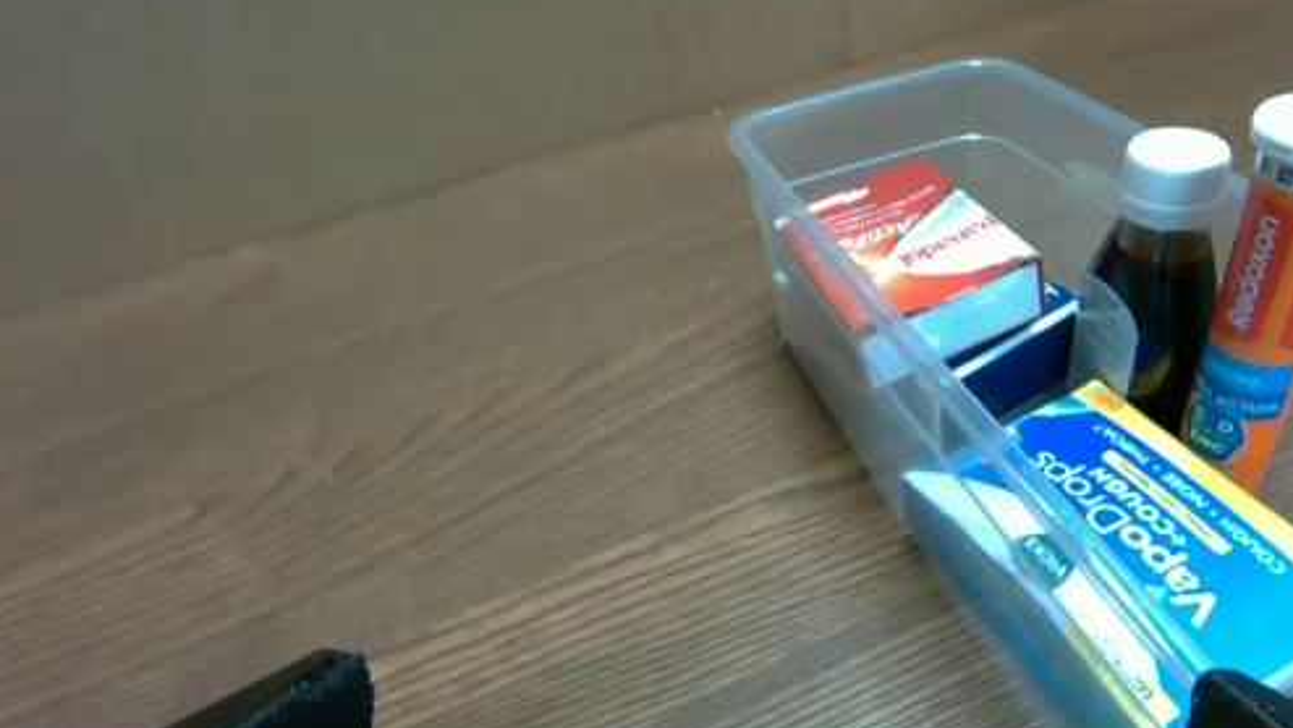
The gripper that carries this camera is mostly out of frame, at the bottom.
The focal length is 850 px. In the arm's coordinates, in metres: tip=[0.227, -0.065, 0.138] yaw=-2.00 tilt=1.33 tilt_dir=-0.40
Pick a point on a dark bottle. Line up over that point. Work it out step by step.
Dark bottle: pixel (1147, 294)
Spot straight below the gripper: below the image
Error right in the image ≈ 0.111 m
Error up in the image ≈ 0.177 m
Image right, in the arm's axes = (cos(yaw), sin(yaw)) = (cos(-2.00), sin(-2.00)) = (-0.416, -0.909)
Image up, in the arm's axes = (-sin(yaw), cos(yaw)) = (0.909, -0.416)
Move = error right * image right + error up * image up = 0.111 * (-0.416, -0.909) + 0.177 * (0.909, -0.416) = (0.115, -0.175) m
Target = tip + move = (0.227, -0.065) + (0.115, -0.175) = (0.342, -0.240) m
Distance to move = sqrt(0.115^2 + (-0.175)^2) = 0.209 m
Lined up to begin with (within 0.02 m)? 0.209 >= 0.02, so no
